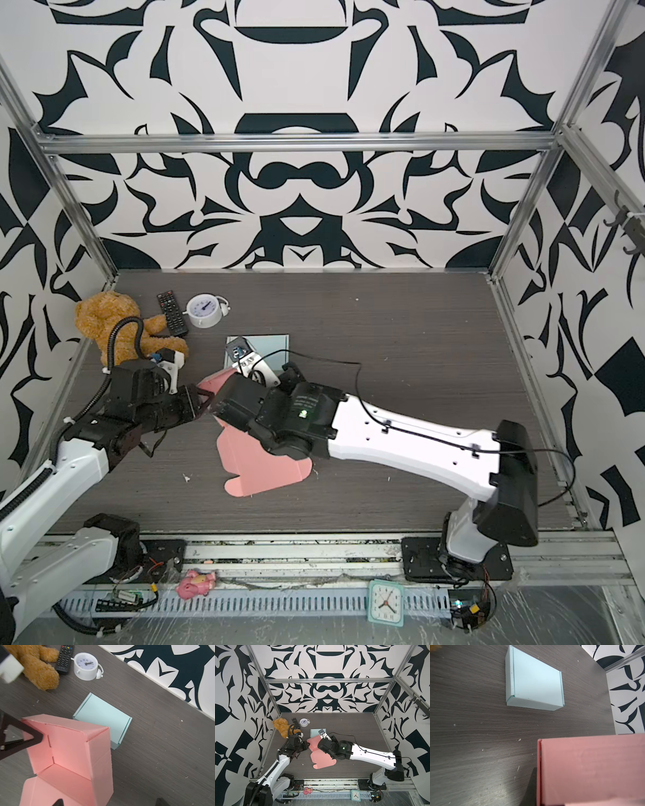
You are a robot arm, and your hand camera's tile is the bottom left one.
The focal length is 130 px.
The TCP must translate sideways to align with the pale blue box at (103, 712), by 2 centimetres left.
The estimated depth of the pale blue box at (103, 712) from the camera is 38 centimetres.
